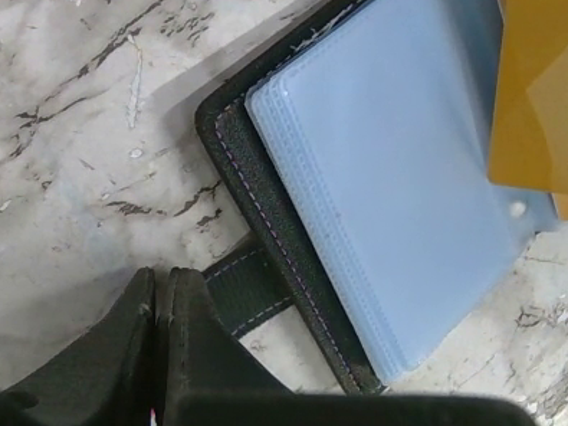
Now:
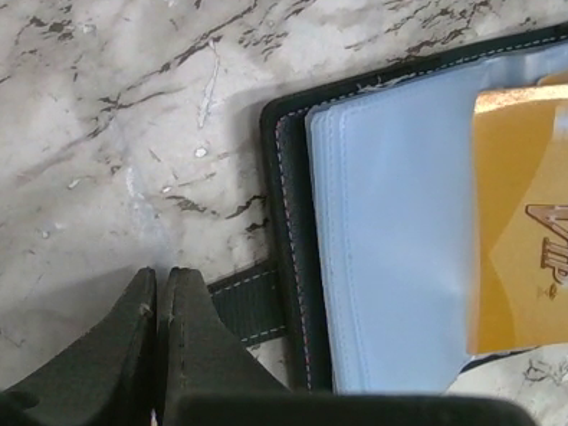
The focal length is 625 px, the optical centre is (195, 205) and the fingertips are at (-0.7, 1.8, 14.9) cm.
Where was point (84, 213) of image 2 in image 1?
[21, 234]
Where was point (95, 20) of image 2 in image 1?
out of view
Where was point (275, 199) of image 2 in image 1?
[233, 184]
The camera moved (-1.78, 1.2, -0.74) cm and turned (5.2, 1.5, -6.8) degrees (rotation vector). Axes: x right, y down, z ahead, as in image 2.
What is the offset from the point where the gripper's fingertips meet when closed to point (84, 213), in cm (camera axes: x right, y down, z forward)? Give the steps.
In image 1: (21, 234)
Lens distortion: small
With the camera's turn undone = (21, 234) rotated by (-5.2, -1.5, 6.8) degrees = (-4, 269)
Disparity in x = -4 − 84 = -88 px
Pixels from centre = -4 − 195 = -199 px
Depth = (focal length × move right − pixels from centre × move ahead) ÷ disparity = (625 × (-1.78) − (-199) × (-0.74)) ÷ (-88) = (-1112.5 − 147.26) ÷ (-88) = -1259.76 ÷ (-88) = 14.3 cm
Right of the camera = (x − centre x) × depth ÷ focal length = (84 − 195) × 14.3 ÷ 625 = -2.5 cm
Down from the camera = (y − centre y) × depth ÷ focal length = (213 − 205) × 14.3 ÷ 625 = 0.2 cm
From the fingertips = (right, down, depth) − fingertips = (-2.5, 0.2, 14.3) − (-0.7, 1.8, 14.9) = (-1.8, -1.6, -0.6) cm
Between the fingers? maybe
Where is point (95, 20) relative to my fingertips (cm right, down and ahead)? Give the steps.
In image 1: out of view, so can't triangulate
Depth ≈ 13.3 cm
Right of the camera = (x − centre x) × depth ÷ focal length = (95 − 195) × 13.3 ÷ 625 = -2.1 cm
Down from the camera = (y − centre y) × depth ÷ focal length = (20 − 205) × 13.3 ÷ 625 = -3.9 cm
From the fingertips = (right, down, depth) − fingertips = (-2.1, -3.9, 13.3) − (-0.7, 1.8, 14.9) = (-1.4, -5.7, -1.6) cm
Between the fingers? no
